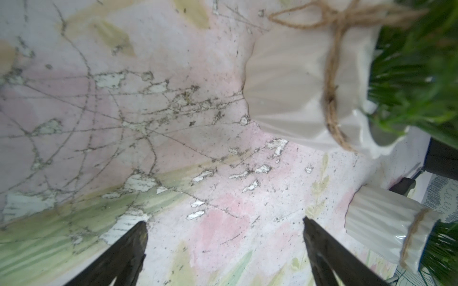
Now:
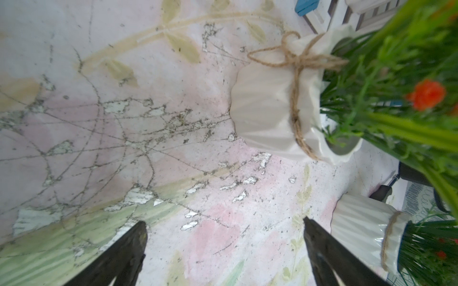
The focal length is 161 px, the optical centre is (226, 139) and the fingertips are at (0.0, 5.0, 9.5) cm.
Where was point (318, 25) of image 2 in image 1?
out of view
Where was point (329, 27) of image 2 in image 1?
out of view
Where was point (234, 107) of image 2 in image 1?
[249, 84]
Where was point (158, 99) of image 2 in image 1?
[159, 73]
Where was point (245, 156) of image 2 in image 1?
[258, 143]
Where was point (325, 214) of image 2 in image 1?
[340, 207]
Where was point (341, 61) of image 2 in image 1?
[412, 11]
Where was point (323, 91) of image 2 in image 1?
[375, 59]
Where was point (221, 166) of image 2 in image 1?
[232, 153]
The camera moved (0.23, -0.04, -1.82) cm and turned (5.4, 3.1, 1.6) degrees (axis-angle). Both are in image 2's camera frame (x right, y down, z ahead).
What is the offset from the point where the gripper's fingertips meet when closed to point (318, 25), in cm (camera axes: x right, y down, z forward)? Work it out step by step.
Same point in image 1: out of view, so can't triangulate
Depth by eye: about 18.9 cm
Right of the camera: about 10.8 cm
Down from the camera: about -12.6 cm
From the fingertips = (right, down, depth) - fingertips = (10.8, -12.6, 18.9) - (0.0, 5.0, 9.5) = (10.8, -17.6, 9.4) cm
Is that point where the fingertips would close? no
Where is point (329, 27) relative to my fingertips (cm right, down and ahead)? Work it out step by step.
Same point in image 1: out of view, so can't triangulate
Depth by eye: about 19.1 cm
Right of the camera: about 12.3 cm
Down from the camera: about -12.5 cm
From the fingertips = (right, down, depth) - fingertips = (12.3, -12.5, 19.1) - (0.0, 5.0, 9.5) = (12.3, -17.5, 9.6) cm
Is that point where the fingertips would close? no
